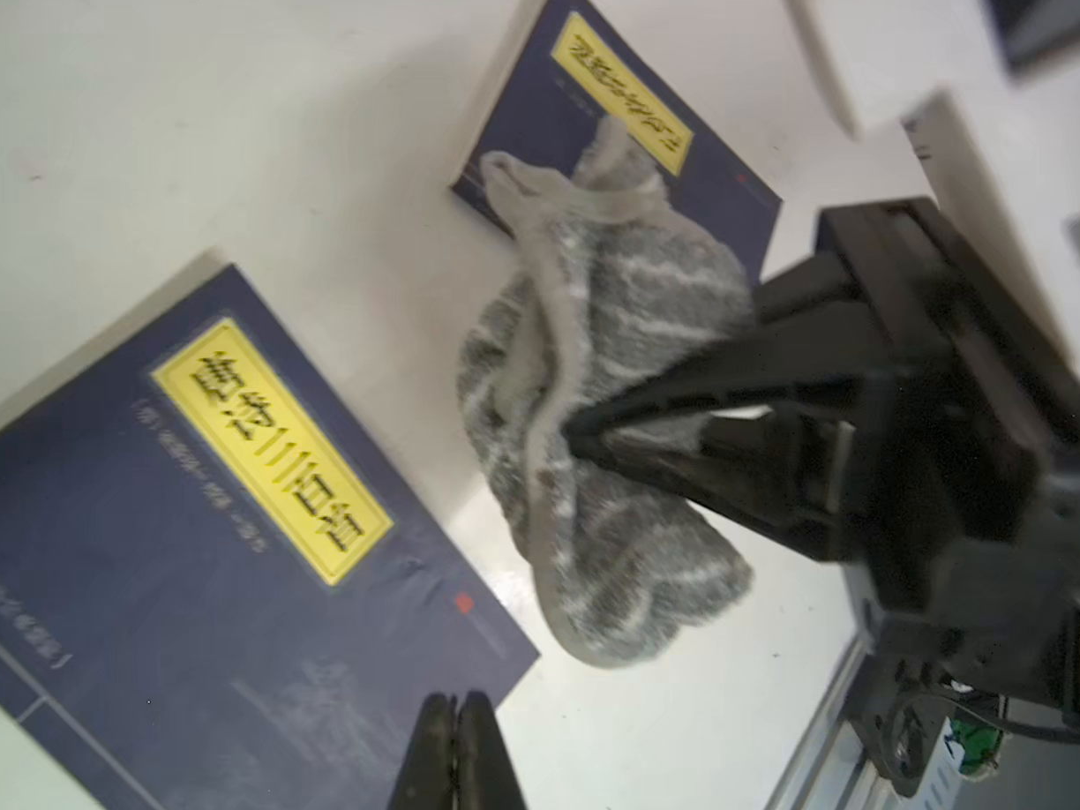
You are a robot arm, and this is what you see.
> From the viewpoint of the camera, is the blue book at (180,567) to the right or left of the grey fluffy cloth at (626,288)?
left
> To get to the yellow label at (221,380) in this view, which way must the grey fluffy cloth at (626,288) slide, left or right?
left
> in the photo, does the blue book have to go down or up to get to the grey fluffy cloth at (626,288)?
up
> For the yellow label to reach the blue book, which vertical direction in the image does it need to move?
down
